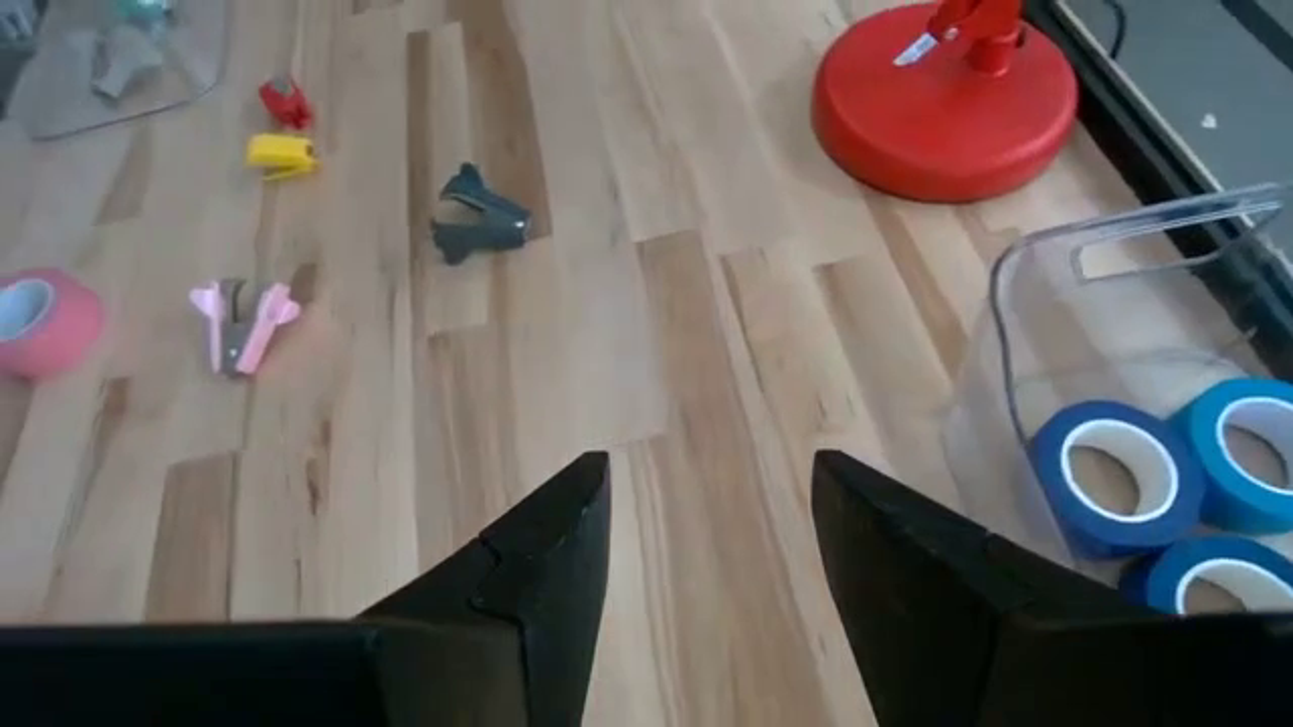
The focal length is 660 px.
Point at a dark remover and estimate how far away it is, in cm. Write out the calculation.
Position in the image: (479, 213)
Endpoints: (445, 261), (499, 196)
Apparent size = √((499 − 445)² + (261 − 196)²) = 85 px
Actual size ≈ 4.9 cm
Distance = focal length × actual size ÷ apparent size = 660 × 4.9 ÷ 85 = 38.0 cm
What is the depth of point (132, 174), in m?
0.451
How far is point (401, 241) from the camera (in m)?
0.396
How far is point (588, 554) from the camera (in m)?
0.085
